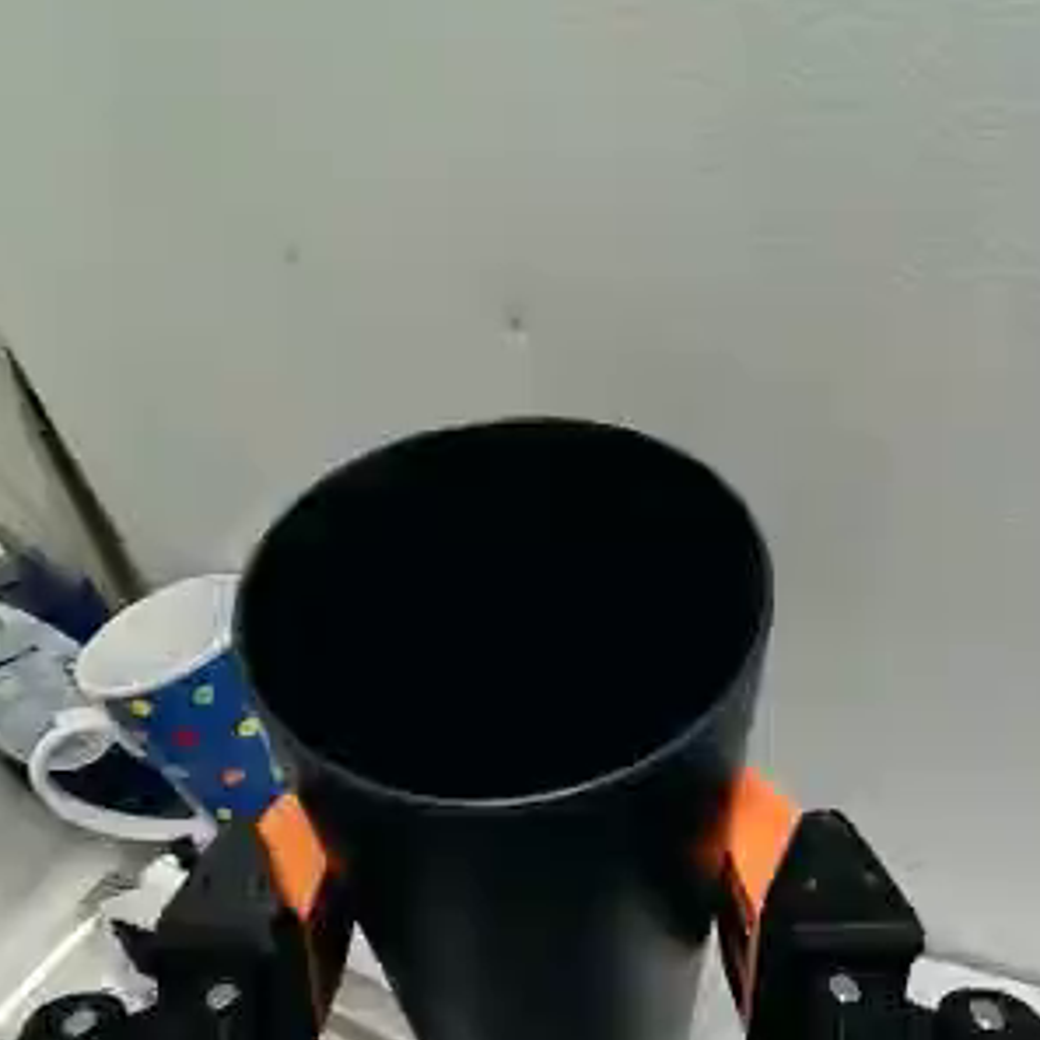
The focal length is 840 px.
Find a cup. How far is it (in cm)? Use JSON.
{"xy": [162, 677], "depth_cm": 35.8}
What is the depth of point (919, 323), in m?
0.203
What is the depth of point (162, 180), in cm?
28.9
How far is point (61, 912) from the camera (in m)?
0.464
